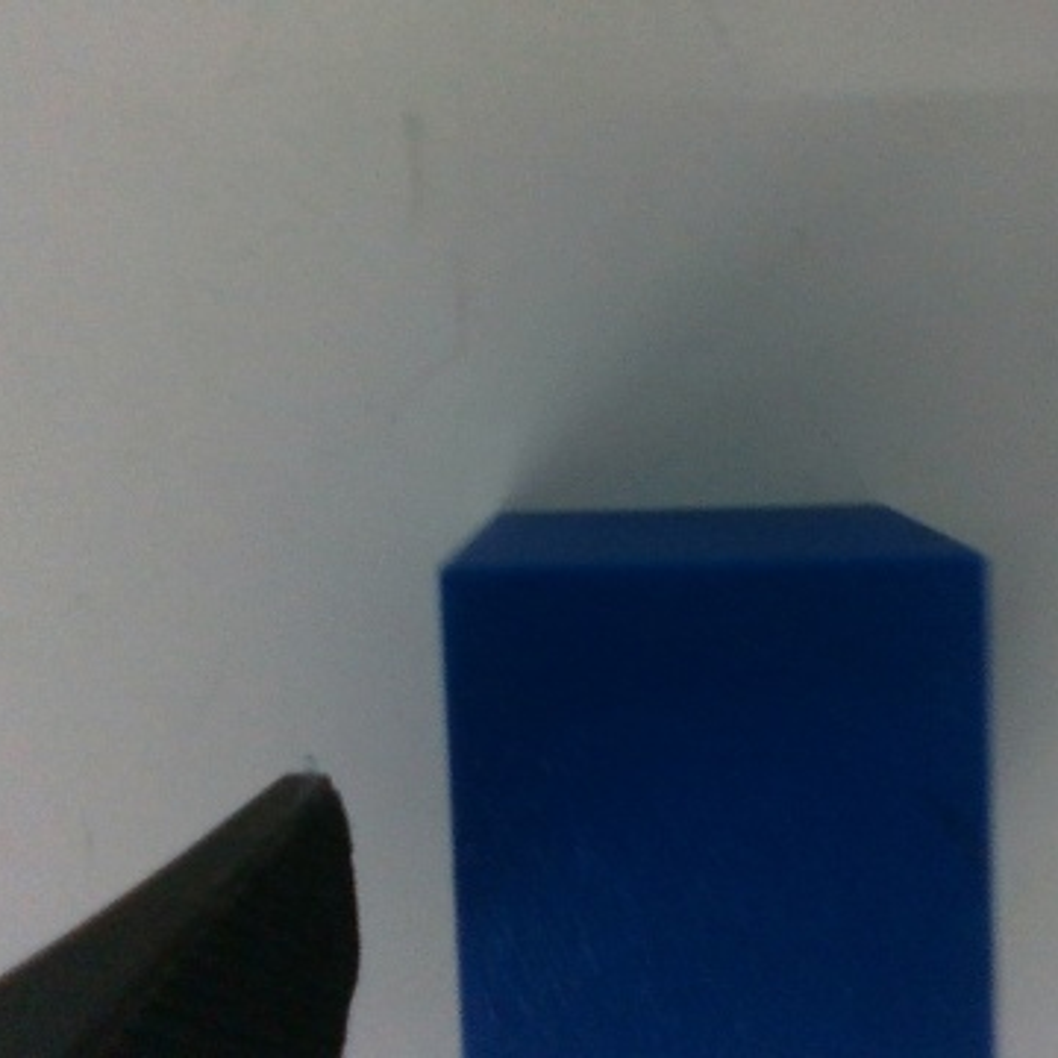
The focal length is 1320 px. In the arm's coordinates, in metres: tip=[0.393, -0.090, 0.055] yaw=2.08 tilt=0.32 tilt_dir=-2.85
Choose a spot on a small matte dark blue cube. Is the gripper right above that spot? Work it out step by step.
Small matte dark blue cube: at (718, 780)
Where the gripper would land: (750, 894)
Error right in the image ≈ -0.003 m
Error up in the image ≈ 0.011 m
Image right, in the arm's axes = (cos(yaw), sin(yaw)) = (cos(2.08), sin(2.08)) = (-0.487, 0.873)
Image up, in the arm's axes = (-sin(yaw), cos(yaw)) = (-0.873, -0.487)
Move = error right · image right + error up · image up = -0.003 · (-0.487, 0.873) + 0.011 · (-0.873, -0.487) = (-0.008, -0.008) m
Goal = tip + move = (0.393, -0.090) + (-0.008, -0.008) = (0.385, -0.098) m
Length of the move = √((-0.008)² + (-0.008)²) = 0.011 m
Lined up (within 0.02 m)? 0.011 < 0.02, so yes
